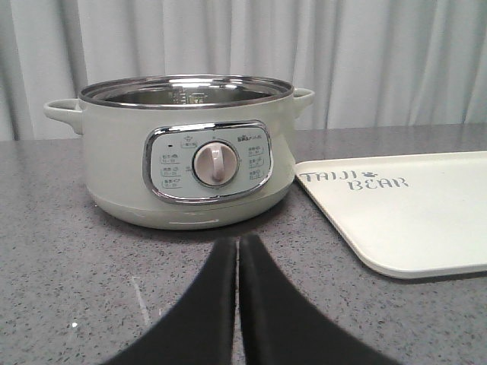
- In this picture, the cream-white rectangular tray is left of the gripper or right? Tell me briefly.
- Looks like right.
- Along the approach direction, how far is the cream-white rectangular tray past the fingertips? Tell me briefly.
- Close to 26 centimeters.
